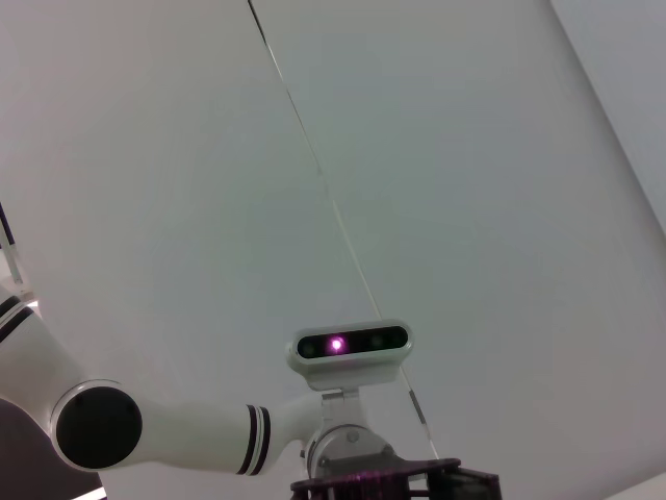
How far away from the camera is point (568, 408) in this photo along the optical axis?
2.707ft

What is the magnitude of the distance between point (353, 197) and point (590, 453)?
17.82 inches

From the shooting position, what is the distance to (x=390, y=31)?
2.745ft

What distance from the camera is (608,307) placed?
828 mm

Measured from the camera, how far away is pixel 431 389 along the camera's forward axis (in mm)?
828

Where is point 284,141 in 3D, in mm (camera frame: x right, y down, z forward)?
(-74, -147, 835)

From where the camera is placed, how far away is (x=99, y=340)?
82.7cm

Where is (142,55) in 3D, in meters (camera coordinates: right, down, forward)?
(-0.260, -0.258, 0.835)

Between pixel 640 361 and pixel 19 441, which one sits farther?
pixel 19 441

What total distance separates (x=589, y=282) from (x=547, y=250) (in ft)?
0.222

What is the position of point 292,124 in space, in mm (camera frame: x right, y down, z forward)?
(-63, -169, 835)

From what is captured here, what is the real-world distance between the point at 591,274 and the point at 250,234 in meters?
0.450

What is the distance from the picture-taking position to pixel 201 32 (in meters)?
0.836

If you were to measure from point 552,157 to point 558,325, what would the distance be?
0.220 meters

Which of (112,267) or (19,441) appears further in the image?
(19,441)

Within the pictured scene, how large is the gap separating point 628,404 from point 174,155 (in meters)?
0.674

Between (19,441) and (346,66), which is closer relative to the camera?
(346,66)

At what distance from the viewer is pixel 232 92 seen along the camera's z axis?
2.739 ft

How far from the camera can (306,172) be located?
2.735 ft

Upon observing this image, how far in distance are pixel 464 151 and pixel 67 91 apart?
52.8cm

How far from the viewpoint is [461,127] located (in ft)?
2.742
